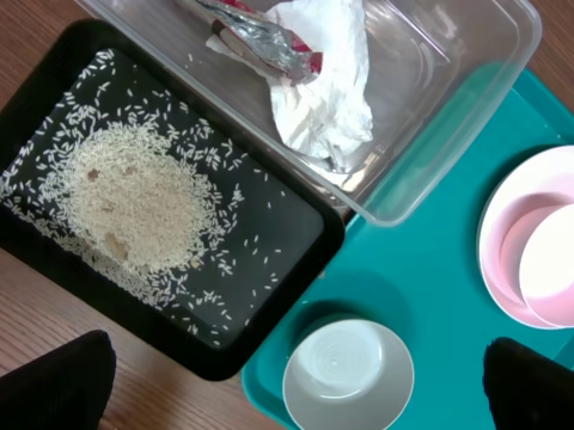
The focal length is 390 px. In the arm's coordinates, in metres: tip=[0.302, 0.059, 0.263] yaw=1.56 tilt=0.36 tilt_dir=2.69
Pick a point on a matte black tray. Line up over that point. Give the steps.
Matte black tray: at (278, 221)
Going straight down, the gripper lands at: (253, 215)
Gap right in the image ~ 0.022 m
Gap up in the image ~ -0.007 m
Image right, in the arm's axes = (cos(yaw), sin(yaw)) = (cos(1.56), sin(1.56)) = (0.011, 1.000)
Image up, in the arm's axes = (-sin(yaw), cos(yaw)) = (-1.000, 0.011)
Move = gap right * image right + gap up * image up = 0.022 * (0.011, 1.000) + (-0.007) * (-1.000, 0.011) = (0.007, 0.022) m
New position = tip + move = (0.302, 0.059) + (0.007, 0.022) = (0.309, 0.081) m
Length of the move = sqrt(0.007**2 + 0.022**2) = 0.023 m
Lined up before the move (within 0.02 m)? 0.023 >= 0.02, so no
